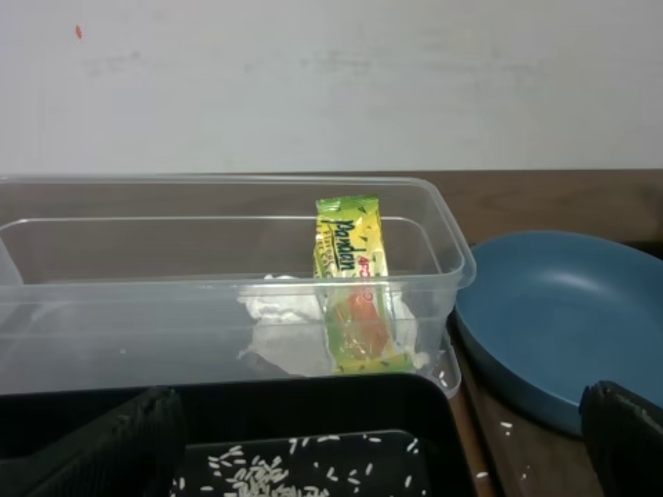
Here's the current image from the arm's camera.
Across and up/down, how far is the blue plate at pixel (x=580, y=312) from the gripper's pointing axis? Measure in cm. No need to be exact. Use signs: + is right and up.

(17, -14)

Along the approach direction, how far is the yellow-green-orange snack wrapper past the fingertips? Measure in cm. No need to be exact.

21

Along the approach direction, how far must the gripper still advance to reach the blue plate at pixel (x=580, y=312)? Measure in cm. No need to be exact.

24

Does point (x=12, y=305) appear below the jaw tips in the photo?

no

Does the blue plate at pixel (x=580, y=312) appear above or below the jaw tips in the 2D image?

above

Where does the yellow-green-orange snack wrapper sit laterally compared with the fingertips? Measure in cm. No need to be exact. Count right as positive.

-2

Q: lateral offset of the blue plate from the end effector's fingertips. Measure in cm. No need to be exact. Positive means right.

17

